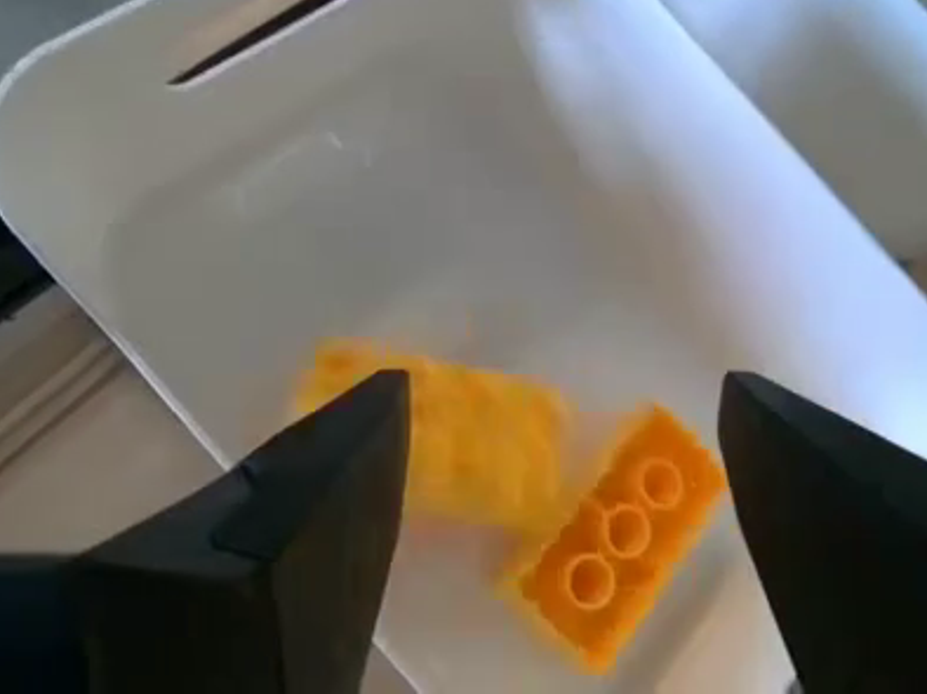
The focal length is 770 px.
Query: Question for the scene: gripper goes 3 cm ahead in its facing direction — is the yellow-orange block @ column 485, row 415 still beyond it? Format: JSON
Result: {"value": true}
Query: How distant is the orange block @ column 589, row 579 from the gripper fingertips (cm)? Format: JSON
Result: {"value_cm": 9.6}
Query: Would the tool's pointing direction hit within 2.3 cm of the yellow-orange block @ column 485, row 415? Format: JSON
Result: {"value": false}
